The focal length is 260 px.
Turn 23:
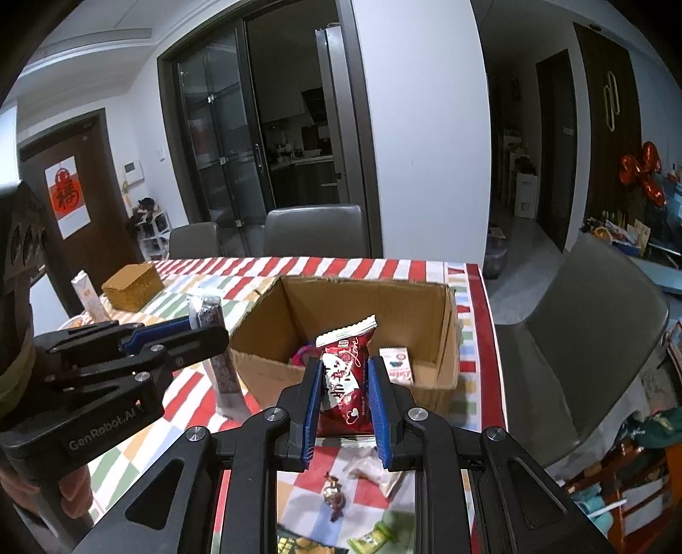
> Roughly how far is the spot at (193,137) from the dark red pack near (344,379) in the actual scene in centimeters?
~220.1 cm
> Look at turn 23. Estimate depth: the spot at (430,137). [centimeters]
~105.6 cm
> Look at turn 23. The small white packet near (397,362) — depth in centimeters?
~34.4 cm
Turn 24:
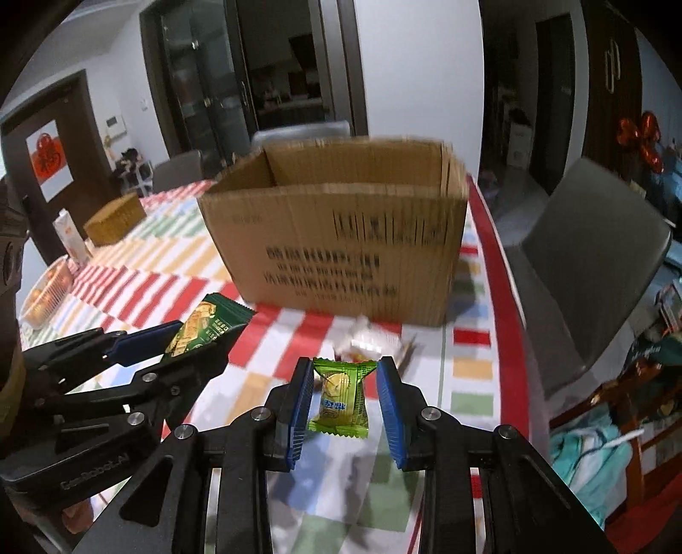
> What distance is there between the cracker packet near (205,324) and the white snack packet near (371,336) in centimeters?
~14.2 cm
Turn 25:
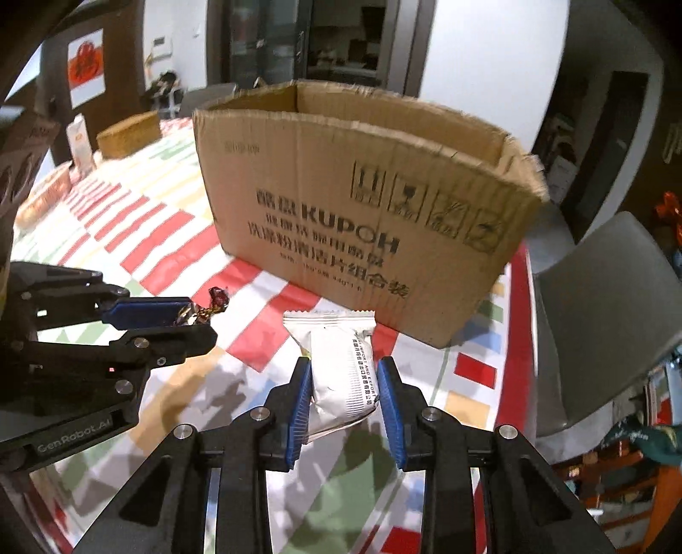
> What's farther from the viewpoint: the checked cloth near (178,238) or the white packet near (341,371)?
the checked cloth
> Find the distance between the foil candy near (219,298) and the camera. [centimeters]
~14.0 cm
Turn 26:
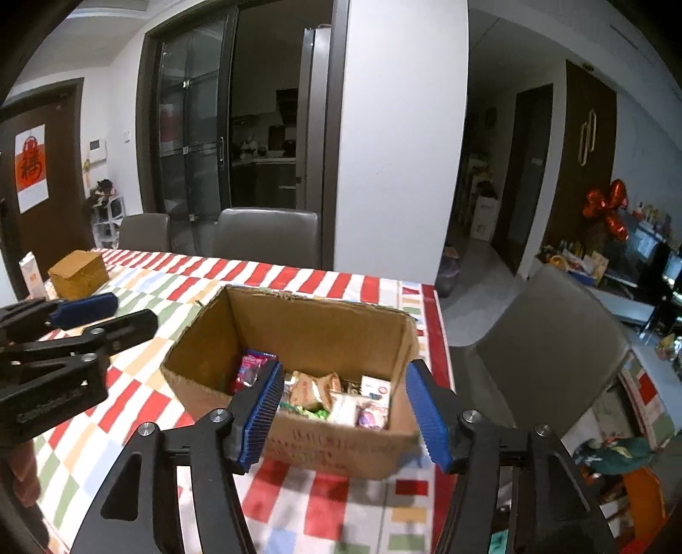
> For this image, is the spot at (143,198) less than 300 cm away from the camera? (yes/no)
yes
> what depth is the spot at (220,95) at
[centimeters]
~111.8 cm
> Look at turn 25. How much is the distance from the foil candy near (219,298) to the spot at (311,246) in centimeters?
~7.4 cm
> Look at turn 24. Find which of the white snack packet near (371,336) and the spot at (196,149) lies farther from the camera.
the spot at (196,149)
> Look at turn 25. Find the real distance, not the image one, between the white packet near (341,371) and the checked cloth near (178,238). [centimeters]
~26.7 cm
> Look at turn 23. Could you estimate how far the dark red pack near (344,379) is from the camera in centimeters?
~11.1 cm
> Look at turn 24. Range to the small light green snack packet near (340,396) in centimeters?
~11.6 cm
